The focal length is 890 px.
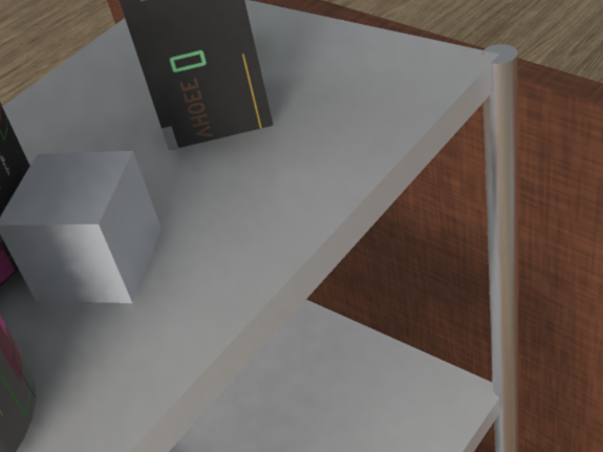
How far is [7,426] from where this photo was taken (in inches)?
9.85

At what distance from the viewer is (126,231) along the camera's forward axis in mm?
297

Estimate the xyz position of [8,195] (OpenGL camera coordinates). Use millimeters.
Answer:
(-102, 11, -305)

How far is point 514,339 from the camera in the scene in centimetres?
48.7

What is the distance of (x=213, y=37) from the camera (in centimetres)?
33.2

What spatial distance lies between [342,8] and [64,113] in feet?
1.076

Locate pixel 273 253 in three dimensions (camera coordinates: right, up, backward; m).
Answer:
(-0.010, -0.009, -0.308)

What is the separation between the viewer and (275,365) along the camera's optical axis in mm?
565

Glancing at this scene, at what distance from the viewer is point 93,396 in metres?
0.273

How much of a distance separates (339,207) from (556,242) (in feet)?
1.175

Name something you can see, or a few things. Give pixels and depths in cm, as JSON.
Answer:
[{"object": "block", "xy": [82, 227], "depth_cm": 27.9}]

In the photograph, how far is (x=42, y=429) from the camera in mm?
267

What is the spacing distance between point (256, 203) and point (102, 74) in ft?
0.437

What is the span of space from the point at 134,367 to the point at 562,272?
443 mm

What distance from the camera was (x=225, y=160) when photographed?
351 millimetres
